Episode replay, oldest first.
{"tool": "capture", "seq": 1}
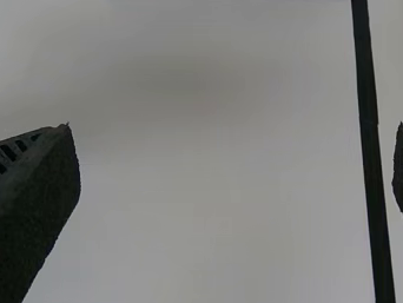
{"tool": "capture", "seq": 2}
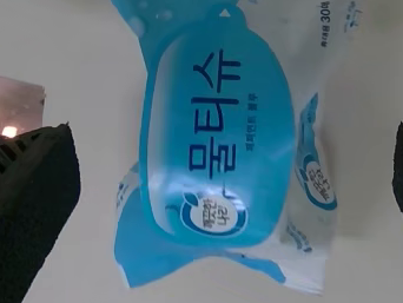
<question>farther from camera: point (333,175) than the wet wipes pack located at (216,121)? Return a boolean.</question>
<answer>True</answer>
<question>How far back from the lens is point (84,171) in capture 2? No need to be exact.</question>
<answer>221 millimetres.</answer>
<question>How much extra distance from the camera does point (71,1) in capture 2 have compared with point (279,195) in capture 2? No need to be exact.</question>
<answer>65 millimetres.</answer>
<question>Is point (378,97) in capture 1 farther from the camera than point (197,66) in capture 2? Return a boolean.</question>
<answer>True</answer>
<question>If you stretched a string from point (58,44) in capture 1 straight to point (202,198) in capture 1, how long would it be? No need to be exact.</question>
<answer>235 millimetres.</answer>
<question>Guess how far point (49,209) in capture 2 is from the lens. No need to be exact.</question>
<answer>107 millimetres.</answer>
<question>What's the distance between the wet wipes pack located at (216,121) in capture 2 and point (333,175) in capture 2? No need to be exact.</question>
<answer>90 millimetres.</answer>
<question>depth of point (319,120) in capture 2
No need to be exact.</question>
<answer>193 millimetres.</answer>
